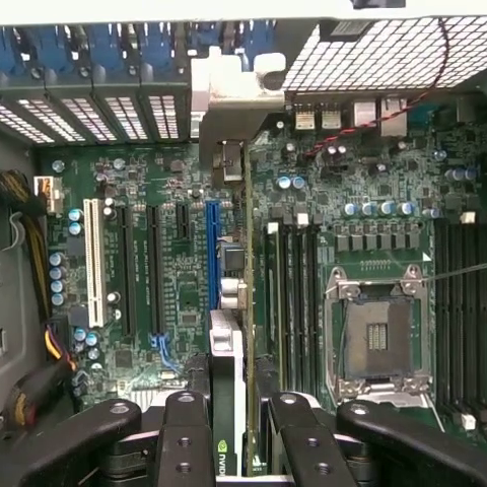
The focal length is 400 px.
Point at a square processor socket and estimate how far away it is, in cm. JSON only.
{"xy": [379, 325], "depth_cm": 28.6}
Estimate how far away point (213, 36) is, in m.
0.160
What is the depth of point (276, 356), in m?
0.282
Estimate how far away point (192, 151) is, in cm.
27.9
